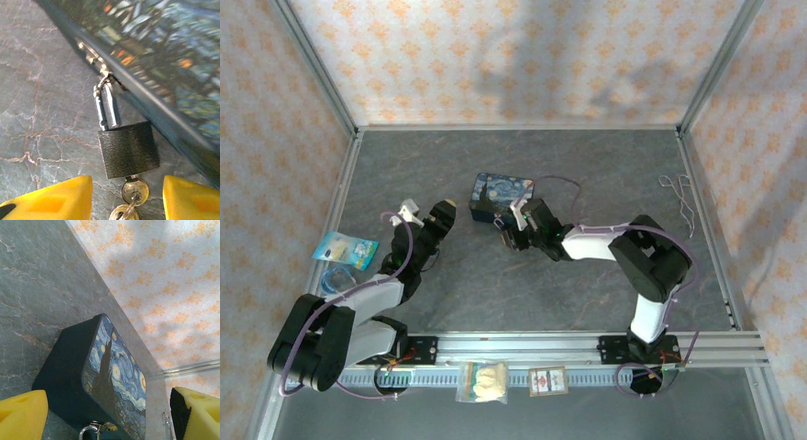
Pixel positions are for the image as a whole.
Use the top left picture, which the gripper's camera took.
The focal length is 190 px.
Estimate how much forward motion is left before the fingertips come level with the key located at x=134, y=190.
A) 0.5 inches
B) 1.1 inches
A

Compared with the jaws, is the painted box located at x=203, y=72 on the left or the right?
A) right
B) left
A

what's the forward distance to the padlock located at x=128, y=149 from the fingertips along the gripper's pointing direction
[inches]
0.5 inches

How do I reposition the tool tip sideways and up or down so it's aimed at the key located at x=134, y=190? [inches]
right by 0.2 inches, down by 0.8 inches

